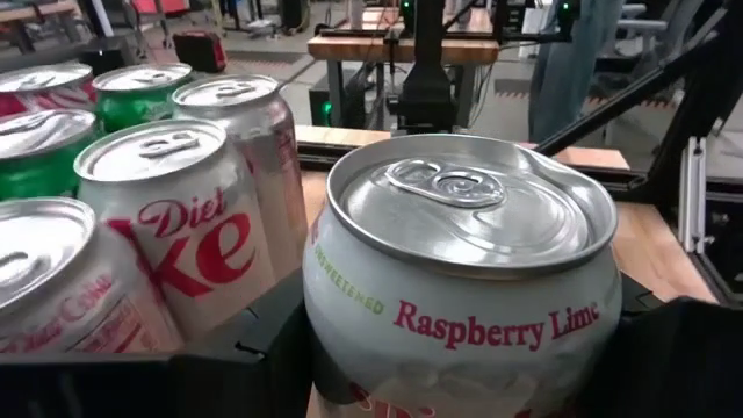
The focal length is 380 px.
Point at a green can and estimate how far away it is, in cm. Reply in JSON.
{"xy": [135, 88], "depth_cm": 20.6}
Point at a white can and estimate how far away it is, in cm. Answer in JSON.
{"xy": [166, 185], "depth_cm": 13.1}
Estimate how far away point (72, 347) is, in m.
0.091
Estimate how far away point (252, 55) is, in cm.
452.7
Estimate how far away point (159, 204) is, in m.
0.131
